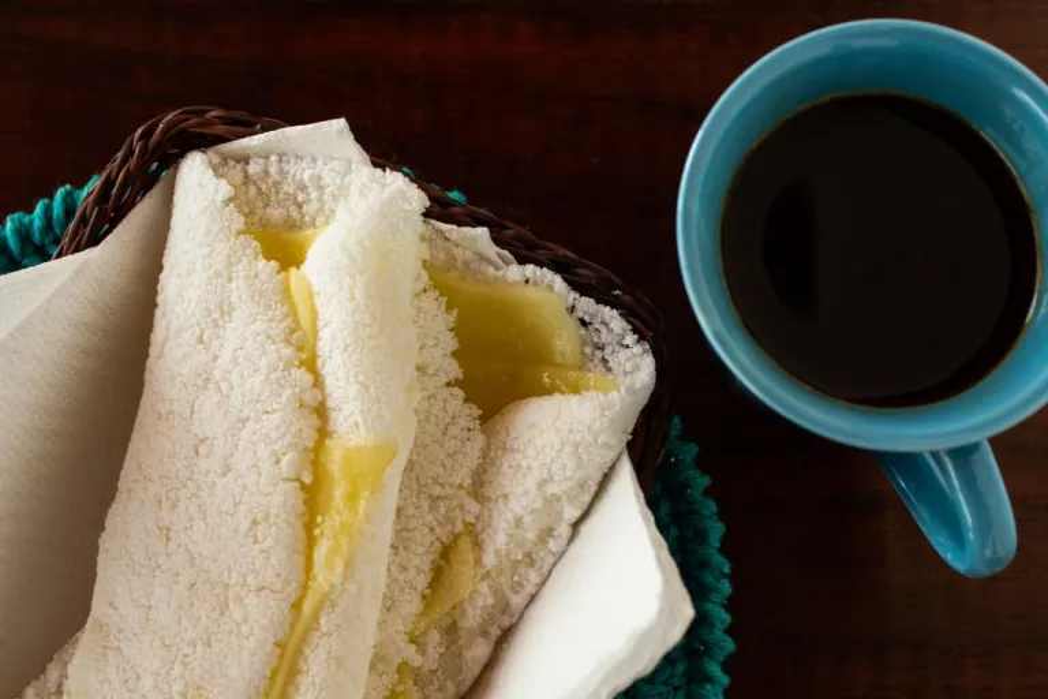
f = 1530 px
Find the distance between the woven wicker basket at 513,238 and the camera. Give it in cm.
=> 36.9
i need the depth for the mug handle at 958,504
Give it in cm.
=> 33.7
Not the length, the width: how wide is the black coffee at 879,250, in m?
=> 0.072
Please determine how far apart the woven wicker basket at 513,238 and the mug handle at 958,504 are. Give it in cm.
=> 12.0
